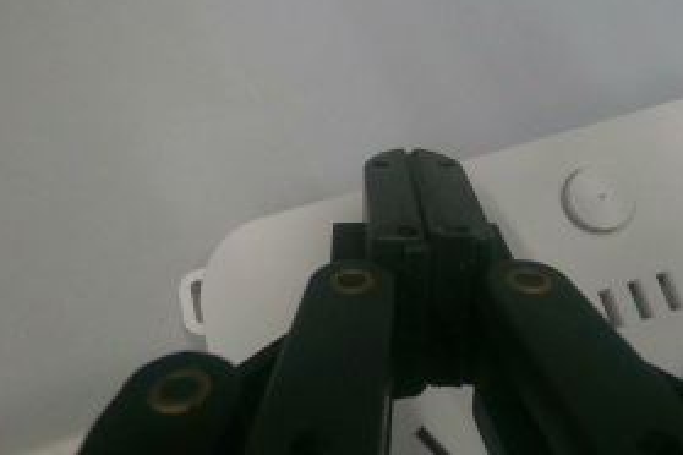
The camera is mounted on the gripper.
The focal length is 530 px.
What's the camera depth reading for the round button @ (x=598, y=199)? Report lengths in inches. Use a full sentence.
Relative to the camera, the round button @ (x=598, y=199) sits at a depth of 4.4 inches.
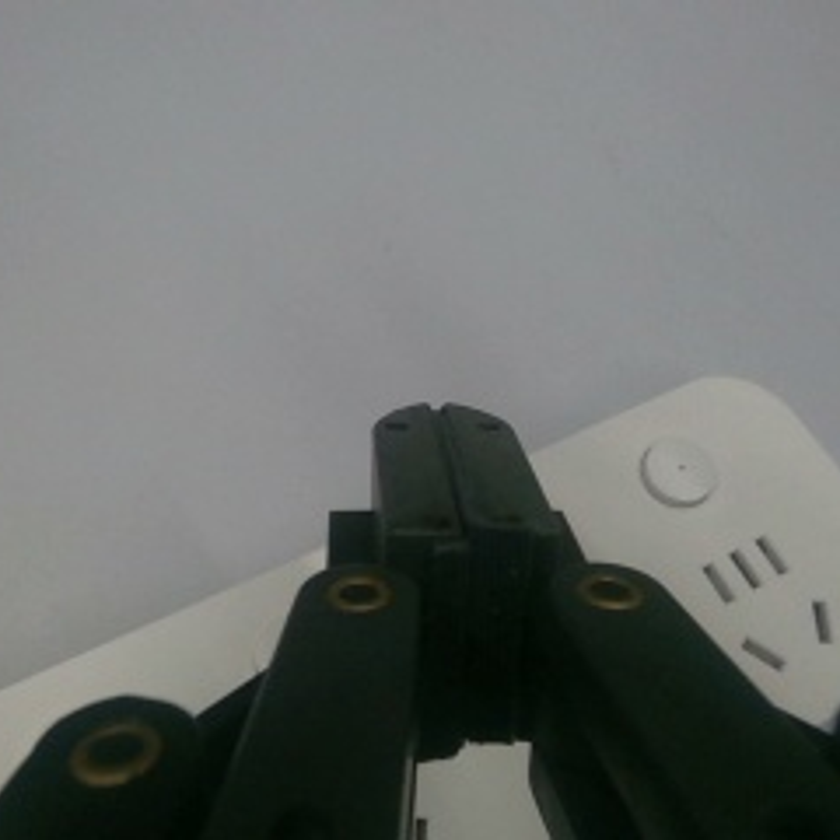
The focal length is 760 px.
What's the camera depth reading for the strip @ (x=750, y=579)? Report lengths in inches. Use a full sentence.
Relative to the camera, the strip @ (x=750, y=579) sits at a depth of 5.5 inches.
